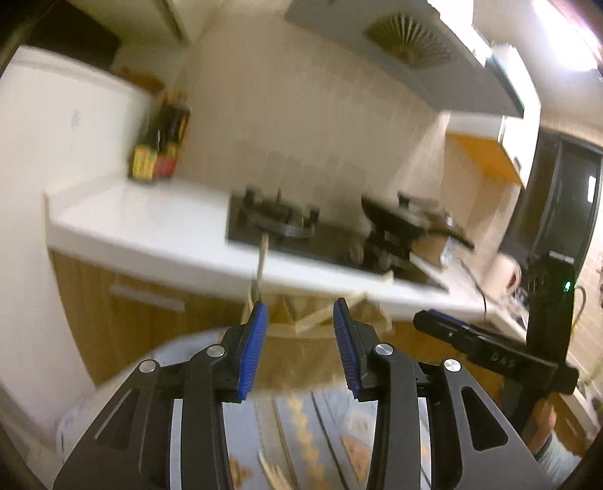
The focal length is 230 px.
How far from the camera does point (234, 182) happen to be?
2.747ft

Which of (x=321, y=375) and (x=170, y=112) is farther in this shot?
(x=170, y=112)

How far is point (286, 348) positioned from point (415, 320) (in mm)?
134

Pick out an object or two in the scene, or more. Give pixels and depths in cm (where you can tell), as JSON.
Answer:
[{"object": "white counter", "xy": [158, 226], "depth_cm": 35.8}, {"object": "white fridge", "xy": [49, 188]}, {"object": "round patterned table", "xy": [324, 434], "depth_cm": 24.4}, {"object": "black gas hob", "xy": [302, 230], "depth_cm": 63.5}, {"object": "tan utensil holder", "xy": [302, 351], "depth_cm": 23.9}]

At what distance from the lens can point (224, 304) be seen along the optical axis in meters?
0.36

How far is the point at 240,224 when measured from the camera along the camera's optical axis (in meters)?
0.51

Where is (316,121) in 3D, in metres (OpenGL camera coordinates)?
(0.059, 0.507, -0.814)

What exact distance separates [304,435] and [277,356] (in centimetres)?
13.2

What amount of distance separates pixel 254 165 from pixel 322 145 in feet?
0.93

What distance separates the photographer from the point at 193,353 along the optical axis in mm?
292

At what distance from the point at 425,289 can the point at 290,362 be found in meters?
0.53

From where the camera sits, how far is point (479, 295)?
84.8 cm

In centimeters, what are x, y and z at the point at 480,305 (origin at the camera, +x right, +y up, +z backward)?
(71.6, -22.2, -70.8)

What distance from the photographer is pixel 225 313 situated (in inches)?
14.66

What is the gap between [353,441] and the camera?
238 mm

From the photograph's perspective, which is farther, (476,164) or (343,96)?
(476,164)

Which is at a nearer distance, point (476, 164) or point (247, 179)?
point (247, 179)

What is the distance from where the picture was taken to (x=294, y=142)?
833 millimetres
